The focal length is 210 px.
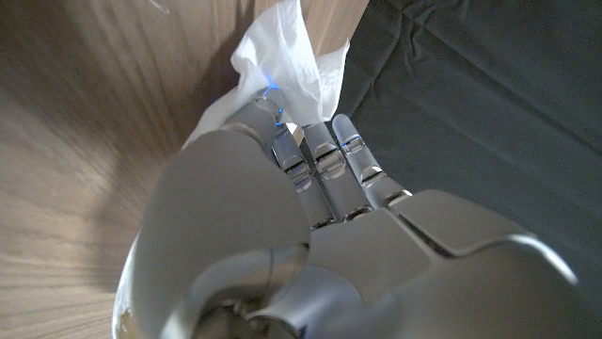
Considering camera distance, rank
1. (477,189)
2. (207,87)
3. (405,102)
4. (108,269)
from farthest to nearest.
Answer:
1. (477,189)
2. (405,102)
3. (108,269)
4. (207,87)

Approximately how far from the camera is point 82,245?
108mm

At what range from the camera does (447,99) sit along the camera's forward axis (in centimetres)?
37.3

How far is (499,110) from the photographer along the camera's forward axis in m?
0.34

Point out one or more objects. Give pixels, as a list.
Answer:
- white tissue (283,58)

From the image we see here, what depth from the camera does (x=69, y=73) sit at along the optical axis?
0.207ft

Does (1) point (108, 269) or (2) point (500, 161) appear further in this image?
(2) point (500, 161)

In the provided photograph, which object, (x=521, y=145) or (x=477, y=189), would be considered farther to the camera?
(x=477, y=189)

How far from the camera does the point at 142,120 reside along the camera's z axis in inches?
3.76

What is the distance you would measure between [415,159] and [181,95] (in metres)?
0.52

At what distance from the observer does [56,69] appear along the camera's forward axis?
0.06 metres

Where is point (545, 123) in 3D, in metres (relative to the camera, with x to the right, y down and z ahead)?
(0.386, -0.073, 0.325)

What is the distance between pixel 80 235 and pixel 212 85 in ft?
0.32

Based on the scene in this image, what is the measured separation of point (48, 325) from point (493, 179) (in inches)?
24.97

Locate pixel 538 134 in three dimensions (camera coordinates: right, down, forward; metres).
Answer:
(0.390, -0.060, 0.338)

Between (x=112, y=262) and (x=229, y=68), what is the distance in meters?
0.14

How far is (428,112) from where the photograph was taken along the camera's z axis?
405 millimetres

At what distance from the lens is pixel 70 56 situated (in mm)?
61
